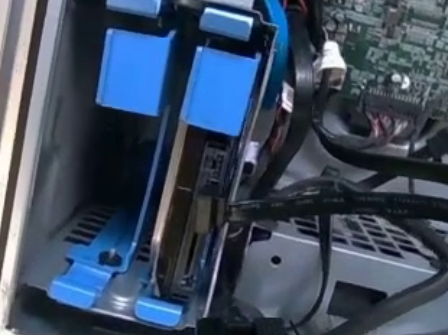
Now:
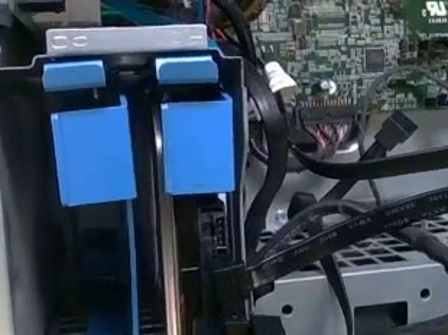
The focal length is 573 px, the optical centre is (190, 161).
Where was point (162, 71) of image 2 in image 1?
[204, 18]
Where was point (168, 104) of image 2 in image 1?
[203, 48]
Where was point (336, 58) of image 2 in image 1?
[418, 56]
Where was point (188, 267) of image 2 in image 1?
[183, 187]
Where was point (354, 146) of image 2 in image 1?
[407, 144]
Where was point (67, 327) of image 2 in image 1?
[96, 211]
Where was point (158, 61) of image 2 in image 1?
[206, 9]
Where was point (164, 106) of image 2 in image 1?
[199, 48]
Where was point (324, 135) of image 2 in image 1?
[381, 124]
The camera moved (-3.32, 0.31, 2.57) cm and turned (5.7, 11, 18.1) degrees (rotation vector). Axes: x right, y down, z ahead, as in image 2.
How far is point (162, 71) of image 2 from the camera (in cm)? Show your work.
Match in image 1: (204, 18)
Lens distortion: small
Without the rotation = (204, 18) rotated by (-5.7, -11, -18.1) degrees = (59, 94)
Disparity in x = 59 - 162 = -103 px
Pixels from centre = 59 - 190 = -131 px
Depth = (focal length * move right - pixels from centre * move ahead) / disparity = (573 * (-3.32) - (-131) * 2.57) / (-103) = (-1902.36 - (-336.67)) / (-103) = -1565.69 / (-103) = 15.2 cm
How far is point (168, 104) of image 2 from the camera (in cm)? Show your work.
Match in image 1: (203, 48)
Lens distortion: small
Without the rotation = (203, 48) rotated by (-5.7, -11, -18.1) degrees = (67, 123)
Disparity in x = 67 - 168 = -101 px
Pixels from centre = 67 - 190 = -123 px
Depth = (focal length * move right - pixels from centre * move ahead) / disparity = (573 * (-3.32) - (-123) * 2.57) / (-101) = (-1902.36 - (-316.11)) / (-101) = -1586.25 / (-101) = 15.7 cm
